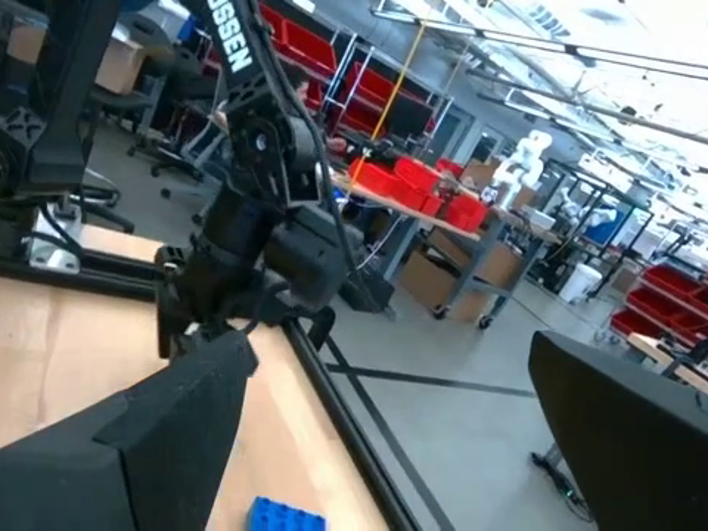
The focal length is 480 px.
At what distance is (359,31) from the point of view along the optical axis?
4718 mm

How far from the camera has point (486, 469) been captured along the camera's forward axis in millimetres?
2180

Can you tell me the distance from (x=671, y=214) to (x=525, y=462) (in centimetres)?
390.8

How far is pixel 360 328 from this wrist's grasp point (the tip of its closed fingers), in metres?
2.827

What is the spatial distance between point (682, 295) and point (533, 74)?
2.703 meters

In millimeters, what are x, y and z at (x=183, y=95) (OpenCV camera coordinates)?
(-1283, -1280, 3533)

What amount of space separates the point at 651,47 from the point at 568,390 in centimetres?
509.6

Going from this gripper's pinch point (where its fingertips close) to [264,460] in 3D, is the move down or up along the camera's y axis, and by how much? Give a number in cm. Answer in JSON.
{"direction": "down", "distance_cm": 16.8}

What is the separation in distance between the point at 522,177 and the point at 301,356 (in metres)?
3.096

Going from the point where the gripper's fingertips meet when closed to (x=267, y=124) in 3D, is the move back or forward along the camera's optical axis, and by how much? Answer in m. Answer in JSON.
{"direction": "forward", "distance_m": 0.256}

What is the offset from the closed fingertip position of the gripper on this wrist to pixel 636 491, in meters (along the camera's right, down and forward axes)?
(0.036, 0.016, -0.035)

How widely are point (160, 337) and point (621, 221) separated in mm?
5560

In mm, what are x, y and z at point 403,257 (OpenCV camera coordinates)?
(388, -63, 3789)

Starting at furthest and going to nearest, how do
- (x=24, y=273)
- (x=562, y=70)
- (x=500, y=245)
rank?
(x=562, y=70) → (x=500, y=245) → (x=24, y=273)

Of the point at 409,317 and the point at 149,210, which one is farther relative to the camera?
the point at 409,317

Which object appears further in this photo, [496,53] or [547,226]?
[496,53]

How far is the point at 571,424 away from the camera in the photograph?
9.0 cm

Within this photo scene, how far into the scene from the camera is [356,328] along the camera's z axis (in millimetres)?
2889

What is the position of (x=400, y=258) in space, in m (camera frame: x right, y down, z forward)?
(0.361, -0.051, 3.752)

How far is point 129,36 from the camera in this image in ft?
7.406

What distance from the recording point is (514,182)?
11.123 feet

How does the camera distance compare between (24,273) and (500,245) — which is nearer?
(24,273)

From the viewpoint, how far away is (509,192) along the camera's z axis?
11.199 feet

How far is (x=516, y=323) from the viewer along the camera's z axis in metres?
4.698

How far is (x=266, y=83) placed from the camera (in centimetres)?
36.9

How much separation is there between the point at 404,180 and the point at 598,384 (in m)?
2.843

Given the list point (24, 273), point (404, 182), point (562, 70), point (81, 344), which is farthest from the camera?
point (562, 70)
